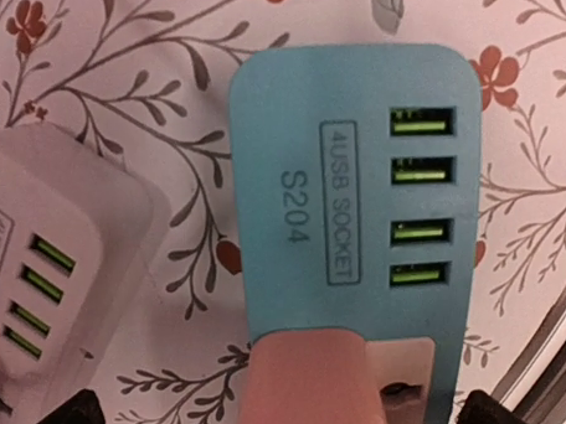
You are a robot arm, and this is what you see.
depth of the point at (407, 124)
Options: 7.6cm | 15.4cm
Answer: 7.6cm
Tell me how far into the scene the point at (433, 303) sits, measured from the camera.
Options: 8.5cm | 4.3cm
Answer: 8.5cm
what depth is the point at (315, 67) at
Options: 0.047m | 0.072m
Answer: 0.072m
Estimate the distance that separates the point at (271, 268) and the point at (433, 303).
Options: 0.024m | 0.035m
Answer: 0.035m
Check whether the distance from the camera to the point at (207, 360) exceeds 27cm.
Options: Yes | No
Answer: No
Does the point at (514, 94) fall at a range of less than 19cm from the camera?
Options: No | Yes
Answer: Yes
